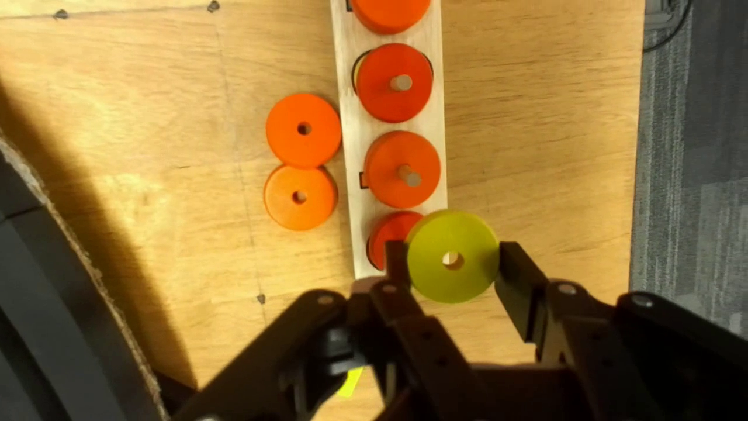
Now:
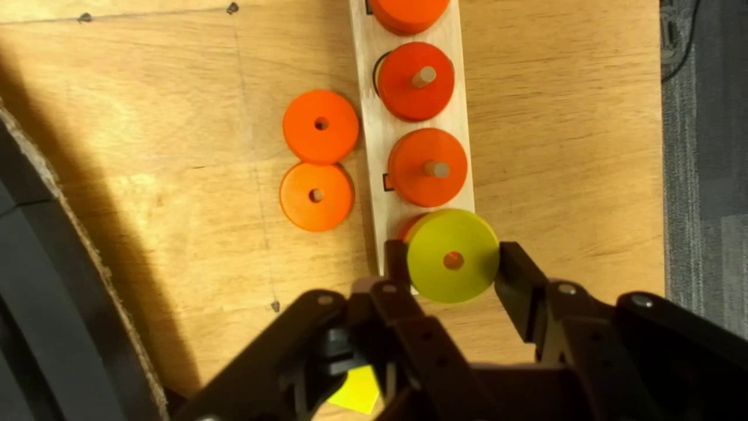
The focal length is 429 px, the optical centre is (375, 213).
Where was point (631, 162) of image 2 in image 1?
[605, 164]
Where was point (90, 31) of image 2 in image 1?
[67, 29]
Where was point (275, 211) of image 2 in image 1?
[259, 210]
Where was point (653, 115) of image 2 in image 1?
[630, 118]
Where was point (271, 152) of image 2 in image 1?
[255, 153]
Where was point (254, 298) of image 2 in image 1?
[241, 291]
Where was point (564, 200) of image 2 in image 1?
[539, 200]
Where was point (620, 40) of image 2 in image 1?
[603, 43]
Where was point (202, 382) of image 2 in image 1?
[194, 370]
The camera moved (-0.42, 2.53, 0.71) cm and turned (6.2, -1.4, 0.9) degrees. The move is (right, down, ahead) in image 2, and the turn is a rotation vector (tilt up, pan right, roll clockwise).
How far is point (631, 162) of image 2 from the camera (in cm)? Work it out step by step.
In image 1: (605, 164)
Lens distortion: small
Without the rotation = (605, 164) rotated by (-6.2, 1.4, -0.9) degrees = (617, 207)
Parallax in y = 207 − 162 = 45 px
Pixels from centre = 207 − 213 = -6 px
Depth = (focal length × move down − pixels from centre × move ahead) ÷ parallax = (429 × 2.53 − (-6) × 0.71) ÷ 45 = (1085.37 − (-4.26)) ÷ 45 = 1089.63 ÷ 45 = 24.2 cm
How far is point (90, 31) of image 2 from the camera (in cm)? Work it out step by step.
In image 1: (67, 29)
Lens distortion: small
Without the rotation = (67, 29) rotated by (-6.2, 1.4, -0.9) degrees = (92, 89)
Parallax in y = 89 − 31 = 58 px
Pixels from centre = 89 − 213 = -124 px
Depth = (focal length × move down − pixels from centre × move ahead) ÷ parallax = (429 × 2.53 − (-124) × 0.71) ÷ 58 = (1085.37 − (-88.04)) ÷ 58 = 1173.41 ÷ 58 = 20.2 cm
